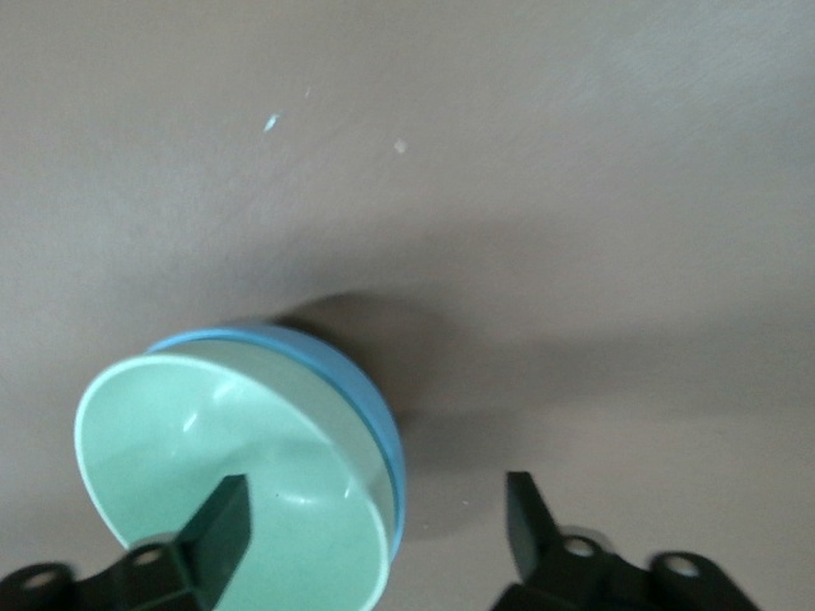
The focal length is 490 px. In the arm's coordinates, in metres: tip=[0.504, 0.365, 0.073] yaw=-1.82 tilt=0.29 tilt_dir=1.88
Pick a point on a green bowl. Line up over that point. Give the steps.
Green bowl: at (176, 419)
Where the gripper would land: (382, 478)
Gap right in the picture ~ -0.113 m
Gap up in the picture ~ -0.010 m (measured in the arm's xy plane; from this camera angle, the point appears above the landing spot)
Picture right, in the arm's axes = (cos(yaw), sin(yaw)) = (cos(-1.82), sin(-1.82)) = (-0.247, -0.969)
Picture up, in the arm's axes = (-sin(yaw), cos(yaw)) = (0.969, -0.247)
Move = gap right * picture right + gap up * picture up = -0.113 * (-0.247, -0.969) + (-0.010) * (0.969, -0.247) = (0.018, 0.112) m
New position = tip + move = (0.504, 0.365) + (0.018, 0.112) = (0.522, 0.477) m
Distance to move = sqrt(0.018**2 + 0.112**2) = 0.113 m
Already lined up (within 0.02 m)? 0.113 >= 0.02, so no
